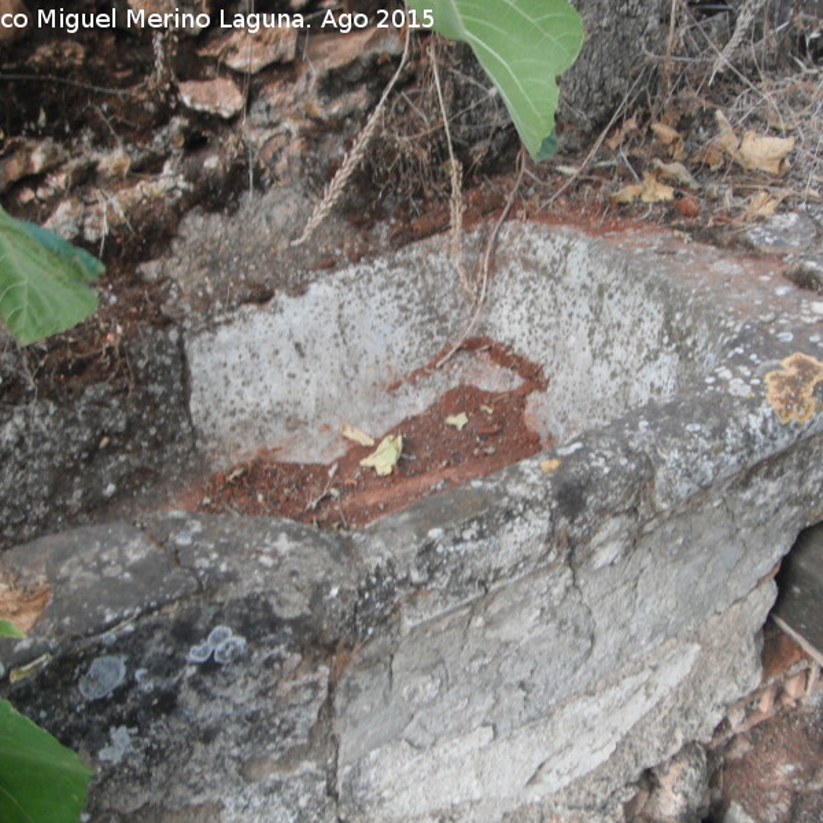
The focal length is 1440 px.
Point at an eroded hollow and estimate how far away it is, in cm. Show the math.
Position in the image: (399, 382)
Edge pixels: (202, 435), (729, 270)
Size in the image = √((729 − 202)² + (435 − 270)²) = 552 px
True size ≈ 57.1 cm
Depth = focal length × true size ÷ size in the image = 1440 × 57.1 ÷ 552 = 149.0 cm
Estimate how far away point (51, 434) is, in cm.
135.6
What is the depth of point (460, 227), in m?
1.498
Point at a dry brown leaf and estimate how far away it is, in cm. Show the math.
Position in the image: (750, 148)
Edge pixels: (715, 137), (785, 158)
Size in the image = √((785 − 715)² + (158 − 137)²) = 73 px
True size ≈ 7.8 cm
Depth = focal length × true size ÷ size in the image = 1440 × 7.8 ÷ 73 = 153.9 cm
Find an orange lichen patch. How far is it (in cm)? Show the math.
Position in the image: (796, 387)
Edge pixels: (781, 421), (808, 355)
Size in the image = √((808 − 781)² + (421 − 355)²) = 71 px
True size ≈ 6.0 cm
Depth = focal length × true size ÷ size in the image = 1440 × 6.0 ÷ 71 = 121.7 cm
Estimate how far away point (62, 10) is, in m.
1.280
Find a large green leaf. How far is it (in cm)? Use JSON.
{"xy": [32, 281], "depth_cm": 105.8}
